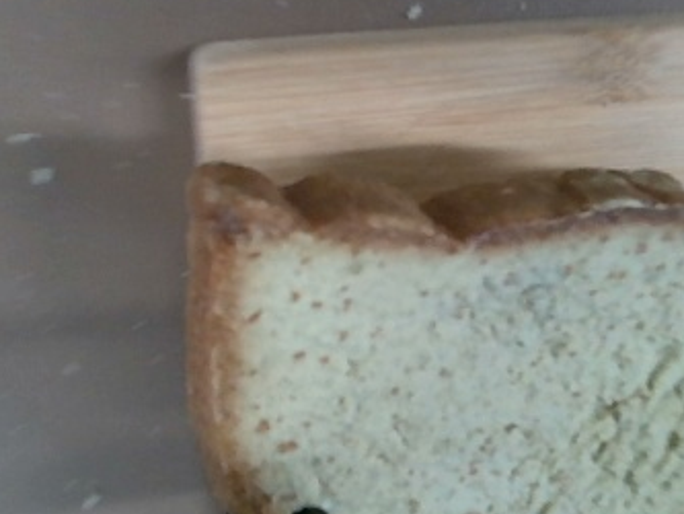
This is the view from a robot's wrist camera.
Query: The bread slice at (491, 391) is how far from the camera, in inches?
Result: 5.8 in
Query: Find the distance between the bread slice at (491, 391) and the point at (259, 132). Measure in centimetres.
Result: 7.7 cm
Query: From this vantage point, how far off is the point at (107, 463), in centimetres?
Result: 23.0 cm
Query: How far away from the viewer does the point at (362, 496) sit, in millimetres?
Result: 149 mm
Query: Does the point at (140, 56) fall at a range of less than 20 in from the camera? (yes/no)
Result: yes
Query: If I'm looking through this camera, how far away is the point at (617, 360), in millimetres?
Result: 151 mm
